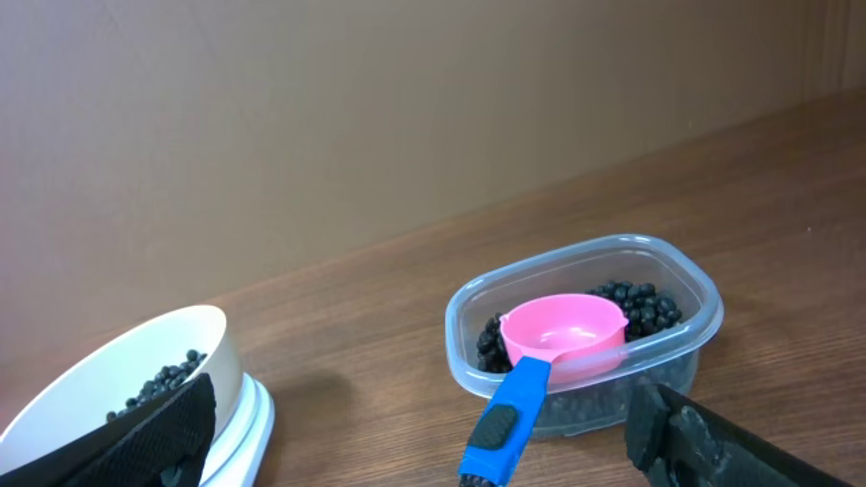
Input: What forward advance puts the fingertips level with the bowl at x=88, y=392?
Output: 212 millimeters.
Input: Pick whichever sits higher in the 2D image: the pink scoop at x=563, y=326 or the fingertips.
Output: The pink scoop at x=563, y=326.
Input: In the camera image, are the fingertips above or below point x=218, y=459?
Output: Above.
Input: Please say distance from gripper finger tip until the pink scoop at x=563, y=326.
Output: 221 millimeters.
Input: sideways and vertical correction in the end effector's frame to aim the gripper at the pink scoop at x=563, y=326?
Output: Right: 90 millimeters, then down: 103 millimeters.
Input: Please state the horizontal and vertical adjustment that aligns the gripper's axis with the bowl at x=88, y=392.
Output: Left: 294 millimeters, then down: 202 millimeters.
